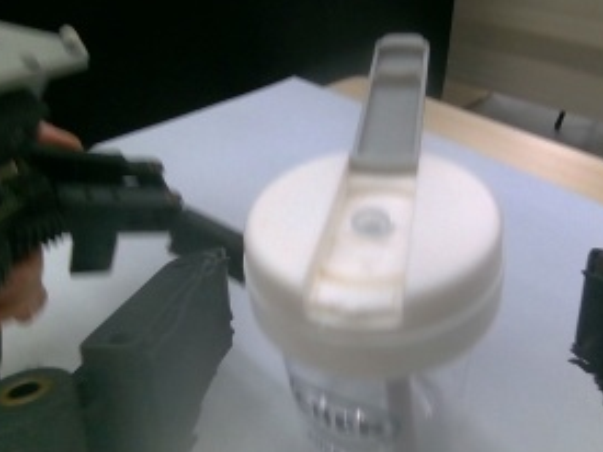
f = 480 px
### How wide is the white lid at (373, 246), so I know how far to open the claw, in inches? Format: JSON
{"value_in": 2.8}

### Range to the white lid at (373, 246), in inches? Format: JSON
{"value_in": 5.2}

